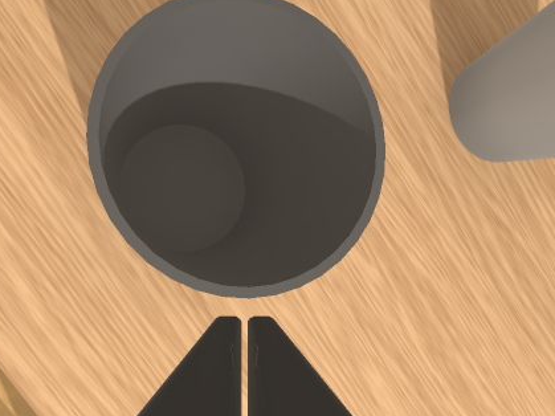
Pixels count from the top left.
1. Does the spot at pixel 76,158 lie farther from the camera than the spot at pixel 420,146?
No
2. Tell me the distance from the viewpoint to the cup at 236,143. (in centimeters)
25 cm
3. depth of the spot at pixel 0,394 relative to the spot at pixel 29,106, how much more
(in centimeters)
76 cm
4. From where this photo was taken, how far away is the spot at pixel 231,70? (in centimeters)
20 cm
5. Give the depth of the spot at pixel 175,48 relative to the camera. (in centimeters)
18 cm
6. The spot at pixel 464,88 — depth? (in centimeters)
29 cm
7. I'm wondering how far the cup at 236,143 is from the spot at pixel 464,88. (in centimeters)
11 cm
